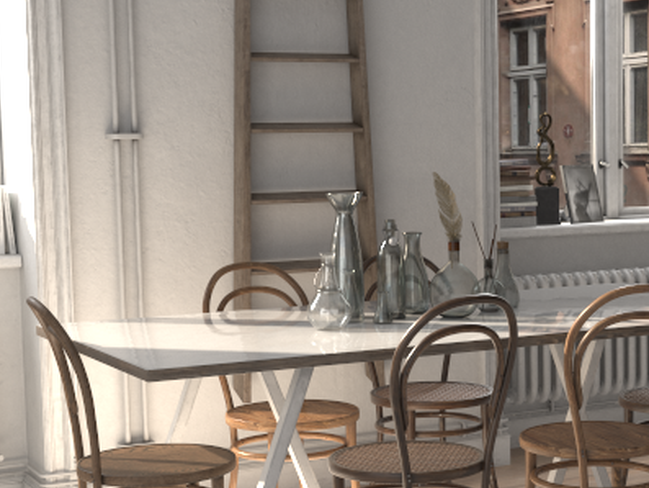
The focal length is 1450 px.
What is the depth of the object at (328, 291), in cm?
417.7
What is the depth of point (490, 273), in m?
4.510
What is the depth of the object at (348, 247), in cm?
445.9
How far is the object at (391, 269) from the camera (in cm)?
441.1
